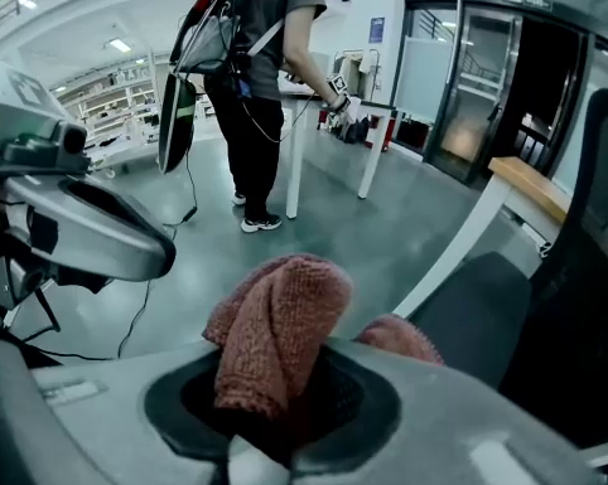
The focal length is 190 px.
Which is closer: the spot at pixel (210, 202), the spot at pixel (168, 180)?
The spot at pixel (210, 202)

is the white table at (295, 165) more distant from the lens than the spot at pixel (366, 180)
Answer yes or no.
No

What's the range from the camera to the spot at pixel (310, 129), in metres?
3.32 m

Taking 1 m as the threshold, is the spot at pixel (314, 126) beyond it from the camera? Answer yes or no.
Yes

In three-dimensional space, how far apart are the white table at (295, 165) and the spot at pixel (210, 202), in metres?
0.77 m

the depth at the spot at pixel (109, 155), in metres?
1.53 m

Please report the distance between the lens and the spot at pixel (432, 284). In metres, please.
0.54 m

